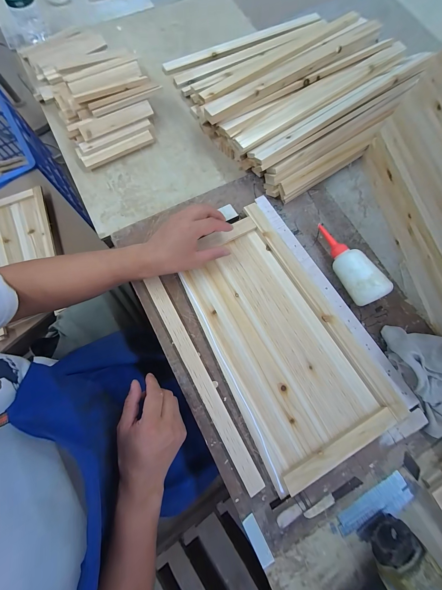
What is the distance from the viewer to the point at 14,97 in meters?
1.313

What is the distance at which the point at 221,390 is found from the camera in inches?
15.08

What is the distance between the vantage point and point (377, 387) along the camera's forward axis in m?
0.374

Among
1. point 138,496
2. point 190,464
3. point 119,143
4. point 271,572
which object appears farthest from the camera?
point 119,143

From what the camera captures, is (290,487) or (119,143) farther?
(119,143)

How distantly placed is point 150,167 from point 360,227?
472 mm

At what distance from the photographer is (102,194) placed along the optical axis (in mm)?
484

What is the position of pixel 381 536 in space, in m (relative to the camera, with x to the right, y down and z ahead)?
(0.227, 0.341, 0.320)

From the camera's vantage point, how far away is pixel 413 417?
0.363 m

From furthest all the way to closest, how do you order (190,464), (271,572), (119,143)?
(119,143), (190,464), (271,572)

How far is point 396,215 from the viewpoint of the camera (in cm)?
45.8

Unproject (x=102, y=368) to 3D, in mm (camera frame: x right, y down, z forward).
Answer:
(-241, 148, 461)

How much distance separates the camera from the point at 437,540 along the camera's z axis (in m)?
0.338

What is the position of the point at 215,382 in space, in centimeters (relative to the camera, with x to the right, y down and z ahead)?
(-0.9, 14.8, 38.5)

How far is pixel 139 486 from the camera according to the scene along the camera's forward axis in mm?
287

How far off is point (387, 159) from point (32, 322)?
3.281ft

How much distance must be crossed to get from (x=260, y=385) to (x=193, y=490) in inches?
9.75

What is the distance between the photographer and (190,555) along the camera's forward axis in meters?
0.783

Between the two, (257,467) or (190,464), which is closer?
(257,467)

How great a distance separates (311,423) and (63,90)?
0.826 meters

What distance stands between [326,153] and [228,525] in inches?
45.76

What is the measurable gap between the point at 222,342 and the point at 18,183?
3.209 feet

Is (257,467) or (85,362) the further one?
(85,362)
